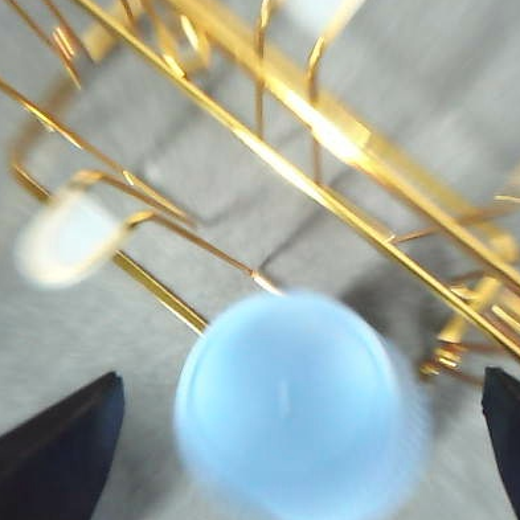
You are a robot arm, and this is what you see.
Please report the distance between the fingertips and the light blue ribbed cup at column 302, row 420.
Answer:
It's 1.0 inches.
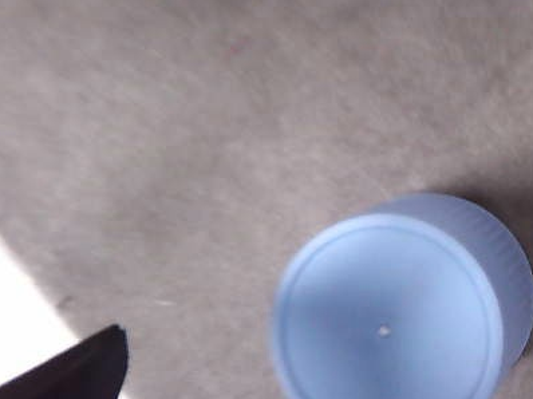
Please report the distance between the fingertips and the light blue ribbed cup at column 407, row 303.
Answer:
It's 0.9 inches.
